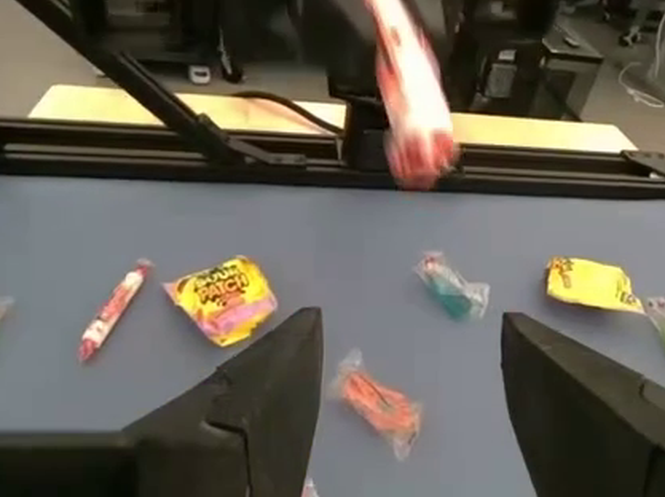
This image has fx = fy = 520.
The lateral shift required before the jaws line up with the pink-red candy stick at (96,333) is 19.0 centimeters to the left.
The gripper's vertical error to the pink-red candy stick at (96,333), expressed in its own frame, is 12.2 centimeters down.
The approach depth from the fingertips to the pink-red candy stick at (96,333) is about 20.0 centimeters.
